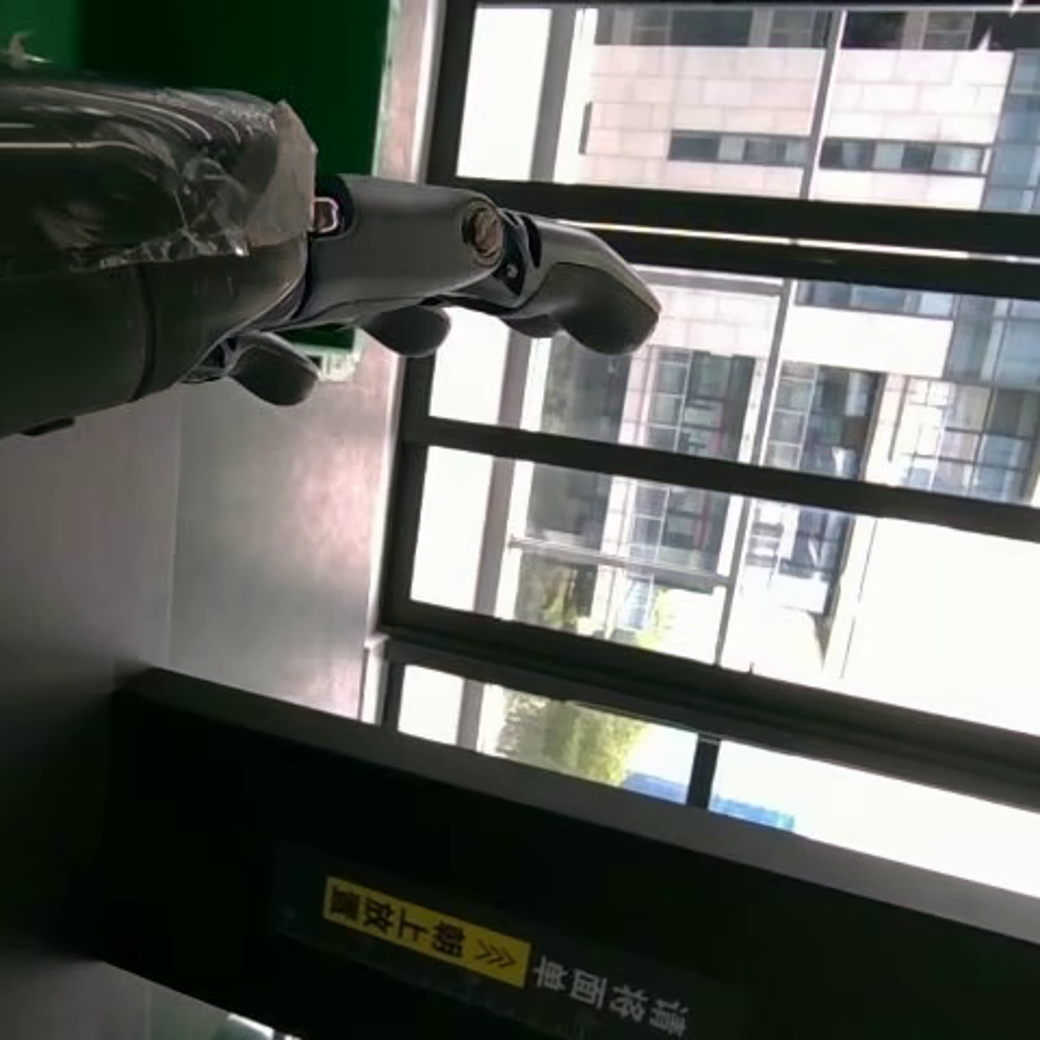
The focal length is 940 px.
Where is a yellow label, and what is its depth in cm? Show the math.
Pixel: (401, 921)
Edge pixels: (326, 897), (527, 966)
Size in pixels = sqrt((527 - 326)^2 + (966 - 897)^2) = 213 px
Physical size ≈ 9.8 cm
Depth = focal length * physical size / size in pixels = 940 * 9.8 / 213 = 43.2 cm
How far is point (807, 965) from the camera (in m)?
0.359
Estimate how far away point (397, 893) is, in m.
0.428
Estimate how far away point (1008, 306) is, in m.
2.296
